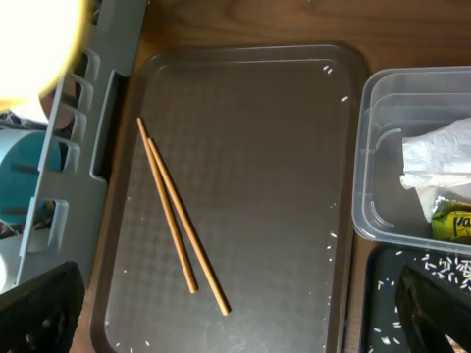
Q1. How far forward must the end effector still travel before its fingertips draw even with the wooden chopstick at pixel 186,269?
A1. 22.4 cm.

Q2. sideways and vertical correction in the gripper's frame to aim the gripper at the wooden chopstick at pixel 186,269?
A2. 5.9 cm left, then 18.6 cm down.

